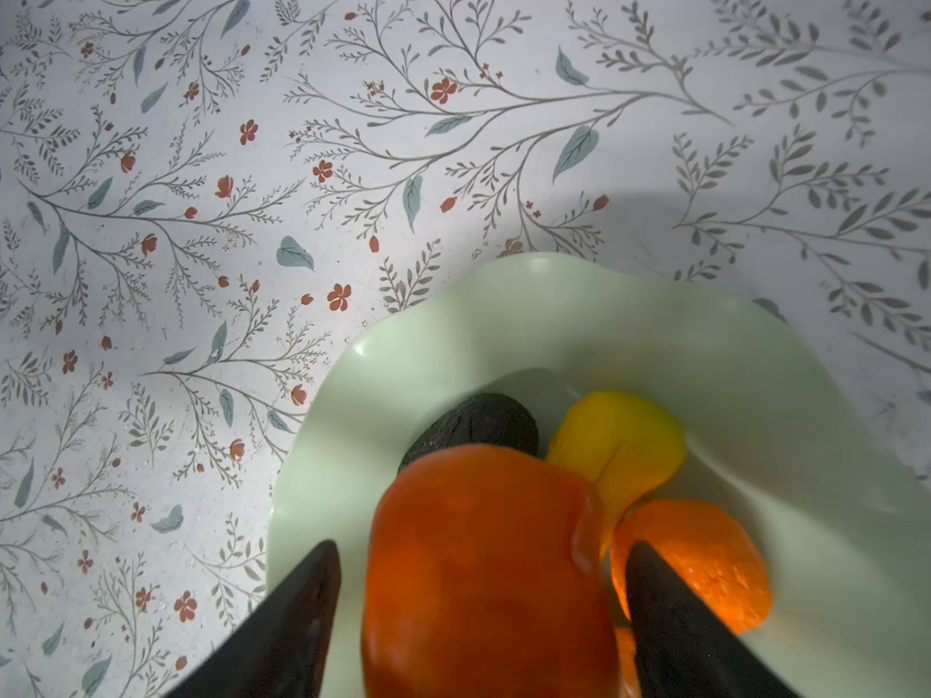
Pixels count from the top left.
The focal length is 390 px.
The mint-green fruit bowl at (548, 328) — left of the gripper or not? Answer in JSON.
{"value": false}
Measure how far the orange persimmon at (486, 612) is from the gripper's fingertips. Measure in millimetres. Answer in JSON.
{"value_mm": 16}
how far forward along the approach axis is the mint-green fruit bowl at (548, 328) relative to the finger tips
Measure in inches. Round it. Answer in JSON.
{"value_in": 3}
